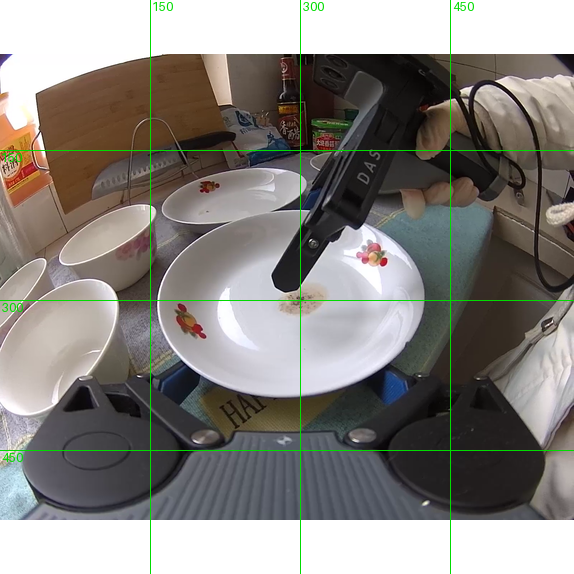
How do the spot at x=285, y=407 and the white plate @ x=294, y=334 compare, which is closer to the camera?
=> The spot at x=285, y=407
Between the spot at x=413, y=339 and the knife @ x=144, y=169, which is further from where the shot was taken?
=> The knife @ x=144, y=169
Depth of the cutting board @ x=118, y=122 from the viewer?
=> 32.0 cm
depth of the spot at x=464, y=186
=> 15.4 cm
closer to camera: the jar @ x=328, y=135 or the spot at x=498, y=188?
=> The spot at x=498, y=188
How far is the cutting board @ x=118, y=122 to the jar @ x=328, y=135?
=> 41.7 cm
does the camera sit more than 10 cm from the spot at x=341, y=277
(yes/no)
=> Yes
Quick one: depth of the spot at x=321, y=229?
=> 13.0 cm
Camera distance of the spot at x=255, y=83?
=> 49.6 cm
